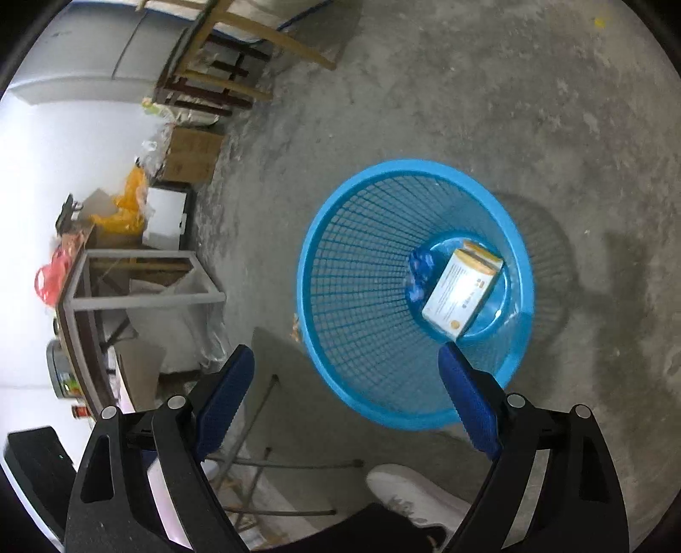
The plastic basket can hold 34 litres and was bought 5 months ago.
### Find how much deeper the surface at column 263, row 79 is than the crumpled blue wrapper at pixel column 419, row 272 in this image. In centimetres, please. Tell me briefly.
That's about 42.9 cm.

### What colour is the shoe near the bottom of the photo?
The shoe is white.

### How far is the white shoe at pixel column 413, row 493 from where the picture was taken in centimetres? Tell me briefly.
About 37.6 cm.

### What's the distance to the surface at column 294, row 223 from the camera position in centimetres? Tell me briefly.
Its depth is about 67.0 cm.

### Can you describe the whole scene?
A gripper is held over a round plastic basket standing on a bare, stained floor, with a small box and a crumpled item inside it. Along the left side are wooden furniture, a metal-framed table, bags and other clutter. Part of a person's foot shows near the bottom.

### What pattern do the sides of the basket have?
An open grid of small holes

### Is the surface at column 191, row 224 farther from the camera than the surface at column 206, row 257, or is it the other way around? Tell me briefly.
It's the surface at column 191, row 224.

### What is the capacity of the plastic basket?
34 litres

